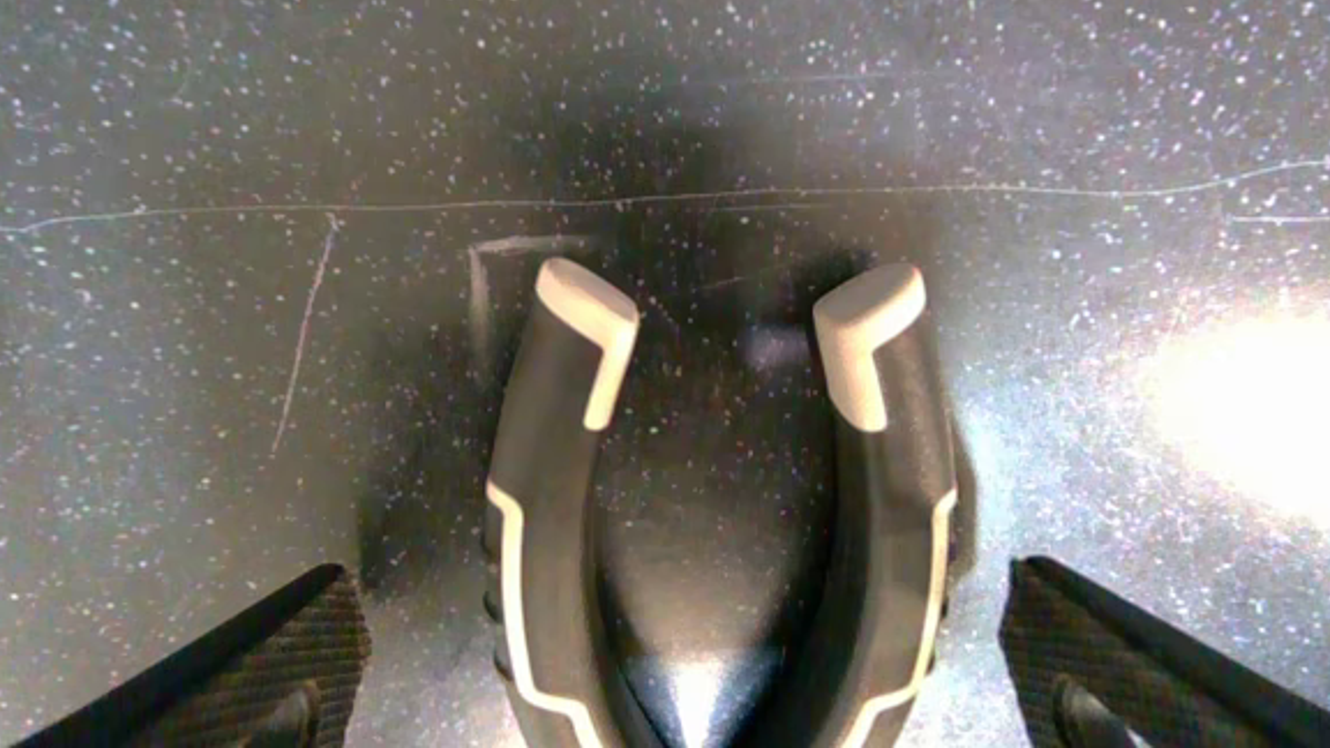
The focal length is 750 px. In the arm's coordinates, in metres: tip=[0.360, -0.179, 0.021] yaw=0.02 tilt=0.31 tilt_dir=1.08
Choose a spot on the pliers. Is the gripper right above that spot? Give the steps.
Pliers: pixel (843, 693)
Going straight down, the gripper lands at: (663, 581)
Error right in the image ≈ 0.022 m
Error up in the image ≈ -0.008 m
Image right, in the arm's axes = (cos(yaw), sin(yaw)) = (cos(0.02), sin(0.02)) = (1.000, 0.020)
Image up, in the arm's axes = (-sin(yaw), cos(yaw)) = (-0.020, 1.000)
Move = error right * image right + error up * image up = 0.022 * (1.000, 0.020) + (-0.008) * (-0.020, 1.000) = (0.022, -0.008) m
New position = tip + move = (0.360, -0.179) + (0.022, -0.008) = (0.382, -0.187) m
Distance to move = sqrt(0.022^2 + (-0.008)^2) = 0.023 m
Lined up (within 0.02 m)? 0.023 >= 0.02, so no
